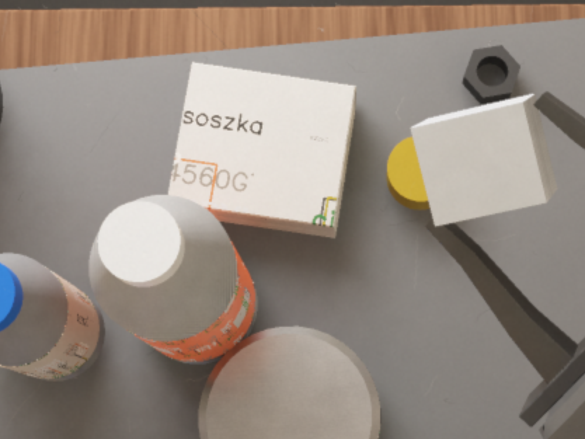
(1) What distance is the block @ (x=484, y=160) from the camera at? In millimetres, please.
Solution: 432 mm
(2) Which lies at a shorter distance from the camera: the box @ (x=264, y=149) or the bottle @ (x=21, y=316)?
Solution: The bottle
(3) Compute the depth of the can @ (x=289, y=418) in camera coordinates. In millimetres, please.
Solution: 629 mm
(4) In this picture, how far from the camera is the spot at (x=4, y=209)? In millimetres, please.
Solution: 691 mm
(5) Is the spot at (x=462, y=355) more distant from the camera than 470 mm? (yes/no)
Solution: Yes
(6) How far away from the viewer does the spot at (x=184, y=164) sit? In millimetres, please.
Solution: 660 mm
